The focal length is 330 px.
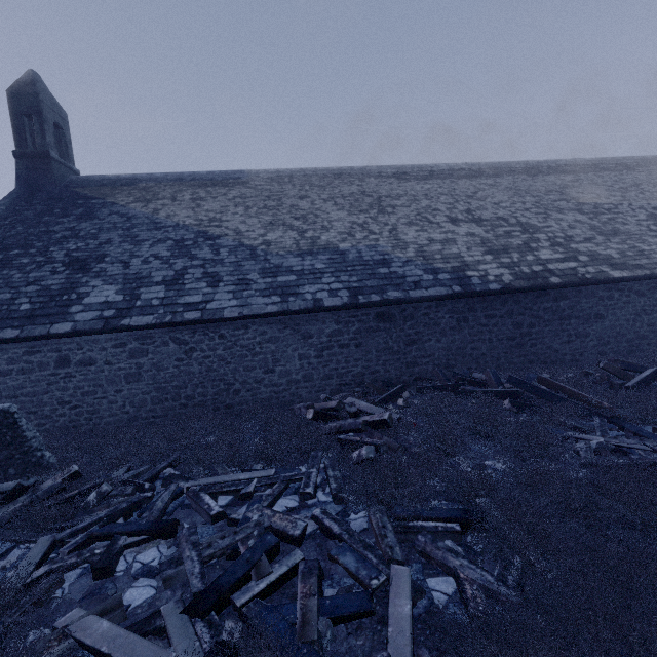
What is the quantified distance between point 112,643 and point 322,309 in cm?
706

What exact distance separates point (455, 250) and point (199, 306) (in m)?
8.14

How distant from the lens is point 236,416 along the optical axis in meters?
8.57

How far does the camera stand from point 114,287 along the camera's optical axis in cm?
909

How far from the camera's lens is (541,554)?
3.10 metres

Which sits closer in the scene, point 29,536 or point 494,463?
point 29,536

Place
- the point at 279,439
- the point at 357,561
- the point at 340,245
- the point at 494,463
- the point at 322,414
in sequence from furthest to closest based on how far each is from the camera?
the point at 340,245 > the point at 322,414 > the point at 279,439 > the point at 494,463 > the point at 357,561

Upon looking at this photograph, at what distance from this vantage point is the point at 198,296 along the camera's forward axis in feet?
29.5

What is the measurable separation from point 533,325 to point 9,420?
41.9ft

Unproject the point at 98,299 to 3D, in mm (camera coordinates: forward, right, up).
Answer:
(8766, -6150, 781)

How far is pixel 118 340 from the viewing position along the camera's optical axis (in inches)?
328

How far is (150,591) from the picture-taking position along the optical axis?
139 inches

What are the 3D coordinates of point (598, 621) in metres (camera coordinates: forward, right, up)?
(2.42, 1.99, -2.16)

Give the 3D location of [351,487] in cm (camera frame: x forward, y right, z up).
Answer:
(487, 34, -235)

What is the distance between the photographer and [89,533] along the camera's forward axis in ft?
14.3

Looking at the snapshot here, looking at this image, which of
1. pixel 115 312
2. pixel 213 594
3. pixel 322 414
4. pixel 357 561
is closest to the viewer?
pixel 213 594

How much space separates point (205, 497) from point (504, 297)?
9332mm

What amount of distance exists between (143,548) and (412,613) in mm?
3345

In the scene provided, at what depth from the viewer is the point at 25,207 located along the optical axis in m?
11.8

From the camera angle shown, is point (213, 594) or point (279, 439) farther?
point (279, 439)

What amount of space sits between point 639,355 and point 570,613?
35.5ft

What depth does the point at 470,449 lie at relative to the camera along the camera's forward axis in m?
5.74

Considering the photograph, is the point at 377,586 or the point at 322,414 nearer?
the point at 377,586
